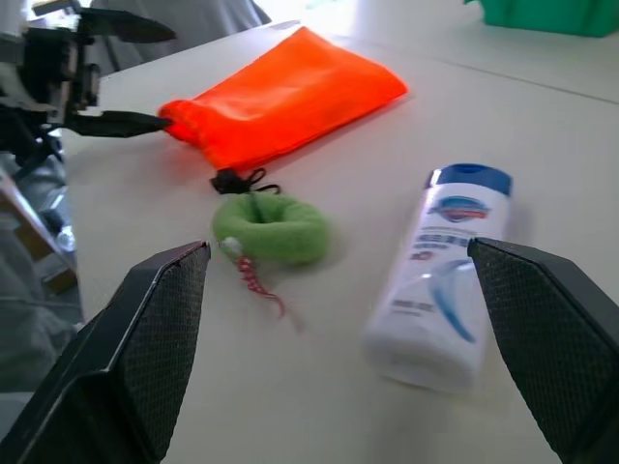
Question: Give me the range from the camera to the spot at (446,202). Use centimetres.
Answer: about 20.0 cm

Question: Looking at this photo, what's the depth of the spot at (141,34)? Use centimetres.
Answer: about 30.7 cm

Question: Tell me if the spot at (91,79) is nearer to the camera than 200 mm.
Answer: no

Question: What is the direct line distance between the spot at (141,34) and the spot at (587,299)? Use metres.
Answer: about 0.349 m

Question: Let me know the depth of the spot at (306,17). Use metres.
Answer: about 0.757 m

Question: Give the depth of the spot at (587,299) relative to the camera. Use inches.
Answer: about 2.6 in

